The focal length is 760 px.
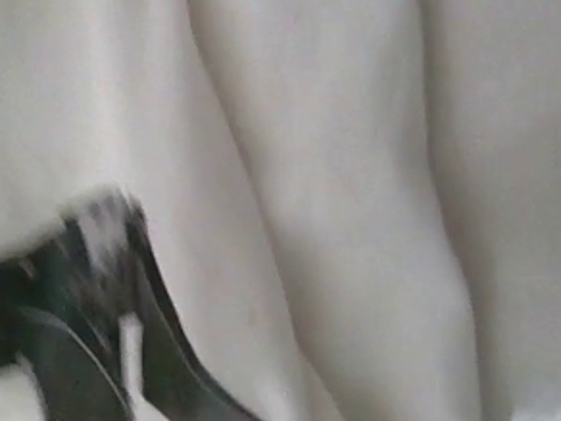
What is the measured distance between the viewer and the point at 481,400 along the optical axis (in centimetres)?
15.1

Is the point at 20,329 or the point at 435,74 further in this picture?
the point at 20,329

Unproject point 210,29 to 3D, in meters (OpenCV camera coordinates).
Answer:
(-0.015, -0.037, 0.160)

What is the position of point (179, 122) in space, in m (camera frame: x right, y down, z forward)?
(-0.020, -0.017, 0.146)

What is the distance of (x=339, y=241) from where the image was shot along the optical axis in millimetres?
155

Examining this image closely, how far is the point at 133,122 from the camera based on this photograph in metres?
0.146

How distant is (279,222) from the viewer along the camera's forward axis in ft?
0.517

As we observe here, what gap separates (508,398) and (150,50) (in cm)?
9.5

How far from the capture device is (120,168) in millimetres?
153

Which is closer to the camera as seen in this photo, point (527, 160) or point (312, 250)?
point (527, 160)

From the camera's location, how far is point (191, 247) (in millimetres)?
142

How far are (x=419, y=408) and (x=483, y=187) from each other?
49 millimetres

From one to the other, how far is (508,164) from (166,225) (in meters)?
0.063

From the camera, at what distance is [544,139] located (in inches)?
5.26

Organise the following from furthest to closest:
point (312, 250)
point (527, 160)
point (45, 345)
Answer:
point (45, 345) → point (312, 250) → point (527, 160)

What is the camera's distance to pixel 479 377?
150mm

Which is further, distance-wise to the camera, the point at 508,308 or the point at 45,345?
the point at 45,345

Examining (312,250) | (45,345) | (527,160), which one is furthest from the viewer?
(45,345)

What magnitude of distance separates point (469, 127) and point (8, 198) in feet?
0.325

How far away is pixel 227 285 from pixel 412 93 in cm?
4.9

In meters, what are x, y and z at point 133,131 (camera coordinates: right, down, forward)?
(-0.028, -0.015, 0.146)

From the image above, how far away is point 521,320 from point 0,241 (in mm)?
113

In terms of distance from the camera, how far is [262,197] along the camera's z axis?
157 millimetres
